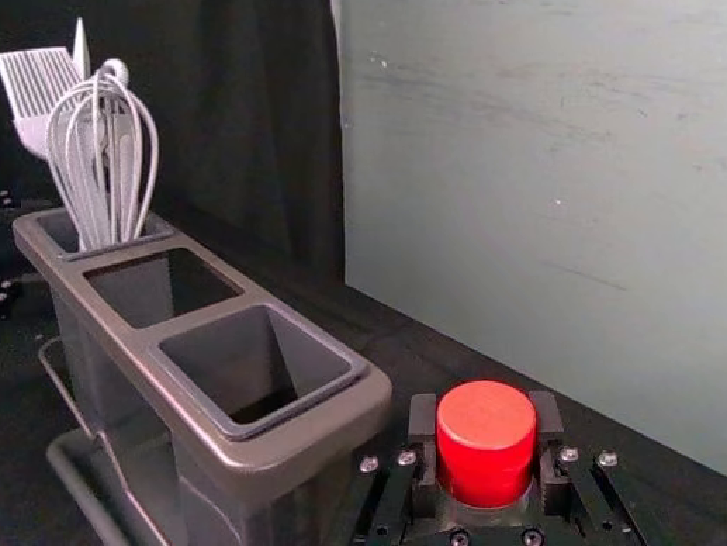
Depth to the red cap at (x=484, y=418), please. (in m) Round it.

0.13

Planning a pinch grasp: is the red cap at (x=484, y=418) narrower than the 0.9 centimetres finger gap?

no

